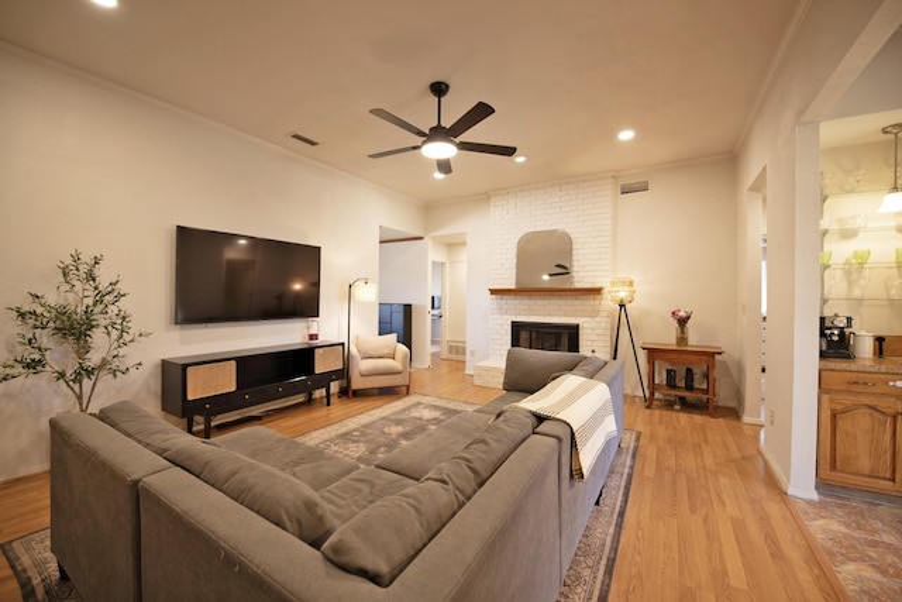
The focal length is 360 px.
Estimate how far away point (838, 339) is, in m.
2.561
